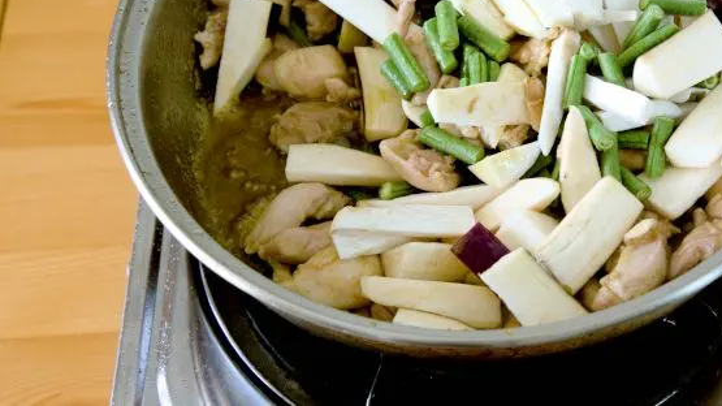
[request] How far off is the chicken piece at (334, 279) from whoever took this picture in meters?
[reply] 0.599
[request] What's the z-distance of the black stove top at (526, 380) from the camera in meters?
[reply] 0.615
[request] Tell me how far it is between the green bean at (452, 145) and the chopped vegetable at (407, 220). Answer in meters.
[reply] 0.038
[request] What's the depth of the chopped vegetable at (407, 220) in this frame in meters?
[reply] 0.608
